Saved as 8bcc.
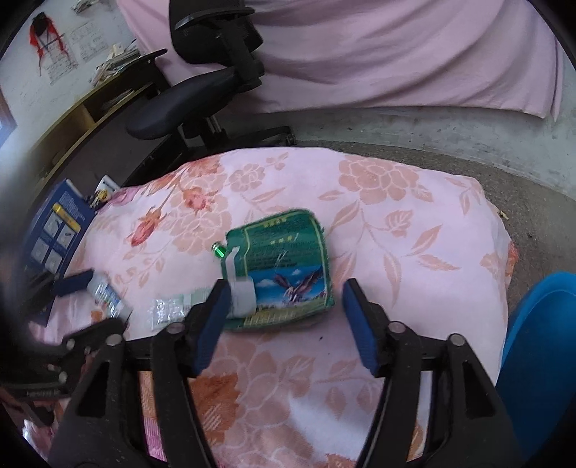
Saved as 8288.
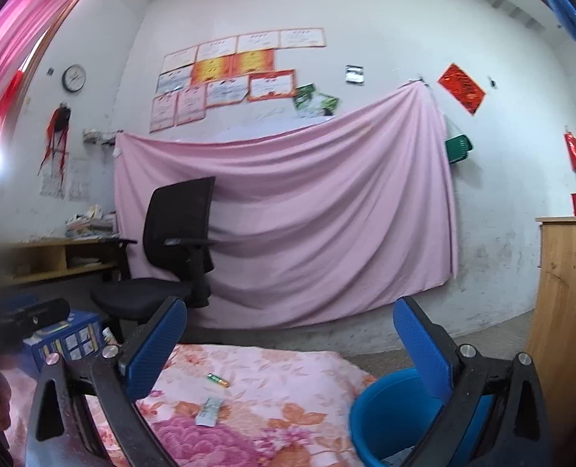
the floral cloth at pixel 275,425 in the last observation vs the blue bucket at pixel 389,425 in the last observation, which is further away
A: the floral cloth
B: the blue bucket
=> B: the blue bucket
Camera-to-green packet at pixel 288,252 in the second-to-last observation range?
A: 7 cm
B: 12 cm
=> B: 12 cm
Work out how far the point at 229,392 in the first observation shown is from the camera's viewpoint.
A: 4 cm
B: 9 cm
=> B: 9 cm
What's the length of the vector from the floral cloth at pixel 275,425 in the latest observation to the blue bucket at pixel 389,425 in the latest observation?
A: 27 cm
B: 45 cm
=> A: 27 cm
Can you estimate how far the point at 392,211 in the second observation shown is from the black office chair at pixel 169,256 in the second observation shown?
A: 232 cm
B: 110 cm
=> B: 110 cm
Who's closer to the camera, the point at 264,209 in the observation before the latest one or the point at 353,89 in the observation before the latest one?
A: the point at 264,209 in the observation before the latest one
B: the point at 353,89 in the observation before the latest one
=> A: the point at 264,209 in the observation before the latest one
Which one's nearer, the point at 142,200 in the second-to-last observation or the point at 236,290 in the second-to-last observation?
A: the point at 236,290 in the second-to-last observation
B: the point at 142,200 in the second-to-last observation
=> A: the point at 236,290 in the second-to-last observation
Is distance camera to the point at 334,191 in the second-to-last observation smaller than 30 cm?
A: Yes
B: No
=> A: Yes
